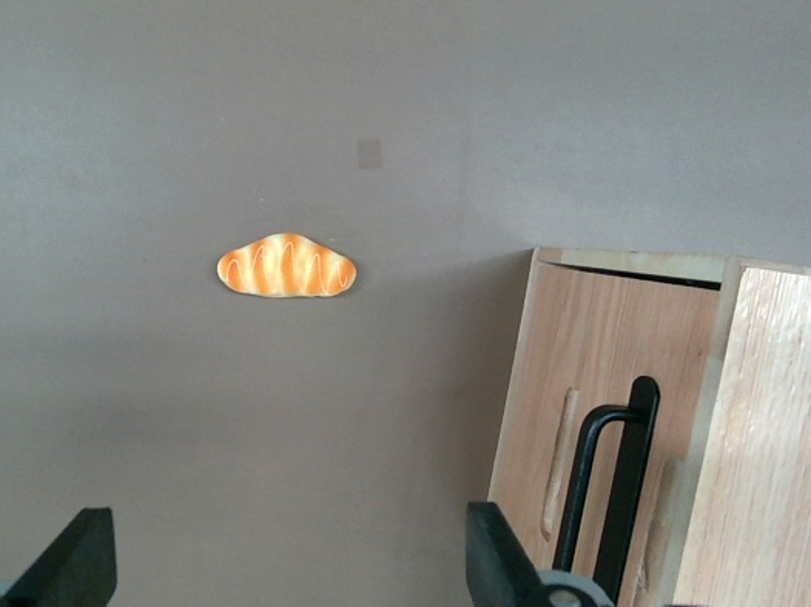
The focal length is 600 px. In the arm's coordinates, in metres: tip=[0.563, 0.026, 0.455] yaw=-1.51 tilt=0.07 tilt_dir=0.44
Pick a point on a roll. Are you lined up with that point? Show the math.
Roll: at (284, 265)
Where the gripper would land: (328, 300)
Gap right in the image: about -0.041 m
Gap up in the image: about 0.038 m
Image right, in the arm's axes = (cos(yaw), sin(yaw)) = (cos(-1.51), sin(-1.51)) = (0.061, -0.998)
Image up, in the arm's axes = (-sin(yaw), cos(yaw)) = (0.998, 0.061)
Move = gap right * image right + gap up * image up = -0.041 * (0.061, -0.998) + 0.038 * (0.998, 0.061) = (0.035, 0.043) m
Goal = tip + move = (0.563, 0.026) + (0.035, 0.043) = (0.598, 0.069) m
Distance to move = sqrt(0.035^2 + 0.043^2) = 0.055 m
Lined up (within 0.02 m)? 0.055 >= 0.02, so no
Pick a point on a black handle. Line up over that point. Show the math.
Black handle: at (620, 479)
Where the gripper would land: (328, 300)
Gap right in the image: about 0.183 m
Gap up in the image: about -0.083 m
Image right, in the arm's axes = (cos(yaw), sin(yaw)) = (cos(-1.51), sin(-1.51)) = (0.061, -0.998)
Image up, in the arm's axes = (-sin(yaw), cos(yaw)) = (0.998, 0.061)
Move = gap right * image right + gap up * image up = 0.183 * (0.061, -0.998) + (-0.083) * (0.998, 0.061) = (-0.072, -0.188) m
Goal = tip + move = (0.563, 0.026) + (-0.072, -0.188) = (0.491, -0.162) m
Distance to move = sqrt((-0.072)^2 + (-0.188)^2) = 0.201 m
Lined up to begin with (within 0.02 m)? 0.201 >= 0.02, so no
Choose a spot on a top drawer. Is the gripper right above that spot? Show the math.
Top drawer: at (636, 325)
Where the gripper would land: (328, 300)
Gap right in the image: about 0.202 m
Gap up in the image: about 0.007 m (as if seen from straight overhead; perspective puts the point's pixel below the landing spot)
Image right, in the arm's axes = (cos(yaw), sin(yaw)) = (cos(-1.51), sin(-1.51)) = (0.061, -0.998)
Image up, in the arm's axes = (-sin(yaw), cos(yaw)) = (0.998, 0.061)
Move = gap right * image right + gap up * image up = 0.202 * (0.061, -0.998) + 0.007 * (0.998, 0.061) = (0.019, -0.201) m
Goal = tip + move = (0.563, 0.026) + (0.019, -0.201) = (0.582, -0.175) m
Distance to move = sqrt(0.019^2 + (-0.201)^2) = 0.202 m
Lined up (within 0.02 m)? 0.202 >= 0.02, so no
